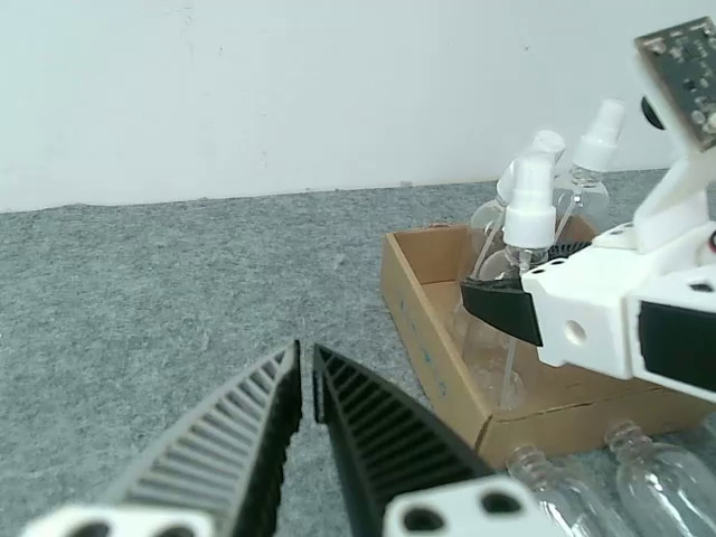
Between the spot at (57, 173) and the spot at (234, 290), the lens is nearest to the spot at (234, 290).
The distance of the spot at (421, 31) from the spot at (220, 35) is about 0.193 metres.
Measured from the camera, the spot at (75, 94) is 0.476 metres away.
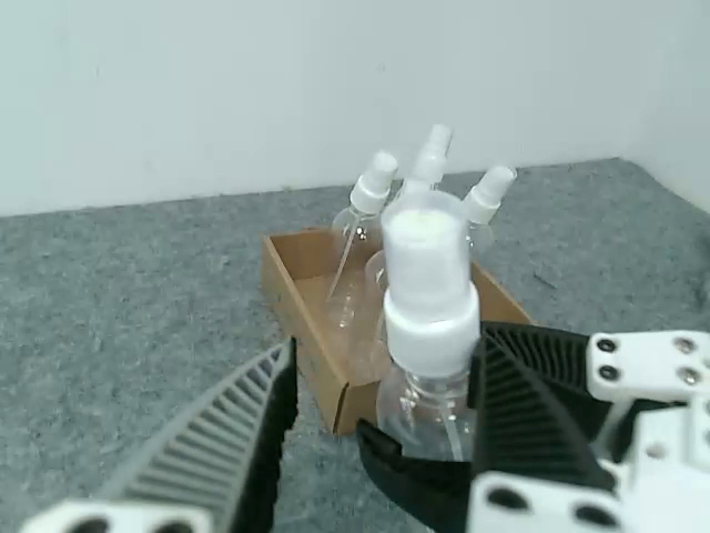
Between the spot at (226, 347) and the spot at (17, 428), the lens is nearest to the spot at (17, 428).
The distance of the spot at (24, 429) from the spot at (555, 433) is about 0.289 metres.
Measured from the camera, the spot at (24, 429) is 0.271 metres away.
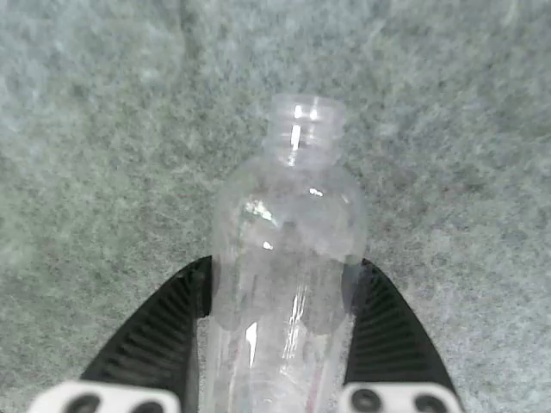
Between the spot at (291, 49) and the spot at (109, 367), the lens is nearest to the spot at (109, 367).
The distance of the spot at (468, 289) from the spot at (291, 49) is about 0.099 metres.
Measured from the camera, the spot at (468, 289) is 0.135 metres away.
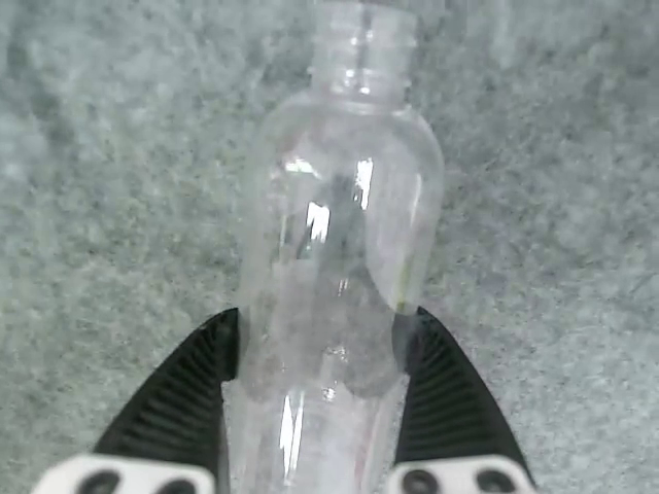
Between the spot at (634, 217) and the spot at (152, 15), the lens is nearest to the spot at (152, 15).
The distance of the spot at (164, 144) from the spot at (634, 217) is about 0.124 metres.
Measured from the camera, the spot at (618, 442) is 0.157 metres away.
